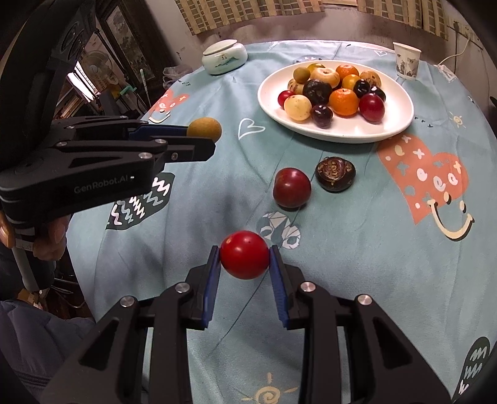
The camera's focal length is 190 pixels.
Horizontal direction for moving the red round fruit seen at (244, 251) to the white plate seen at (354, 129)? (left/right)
Right.

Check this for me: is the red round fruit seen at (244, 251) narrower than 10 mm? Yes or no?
No.

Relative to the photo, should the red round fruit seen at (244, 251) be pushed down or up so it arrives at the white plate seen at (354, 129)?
Up.

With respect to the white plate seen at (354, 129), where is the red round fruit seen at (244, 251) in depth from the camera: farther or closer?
Closer.

